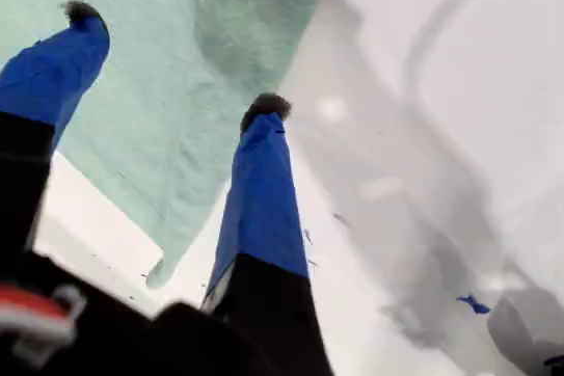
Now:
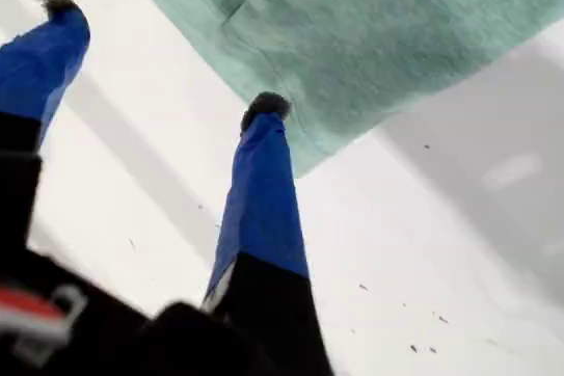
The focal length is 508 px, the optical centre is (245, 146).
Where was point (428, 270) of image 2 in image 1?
[200, 239]
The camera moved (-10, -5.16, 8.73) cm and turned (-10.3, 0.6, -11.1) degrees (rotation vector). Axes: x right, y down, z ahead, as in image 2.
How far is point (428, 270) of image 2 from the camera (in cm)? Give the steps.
Match in image 1: (200, 239)
Lens distortion: small
Without the rotation = (200, 239) rotated by (10.3, -0.6, 11.1) degrees = (187, 137)
Disparity in x = 187 - 428 = -241 px
Pixels from centre = 187 - 245 = -58 px
Depth = (focal length * move right - pixels from centre * move ahead) / disparity = (508 * (-10) - (-58) * 8.73) / (-241) = (-5080 - (-506.34)) / (-241) = -4573.66 / (-241) = 19.0 cm
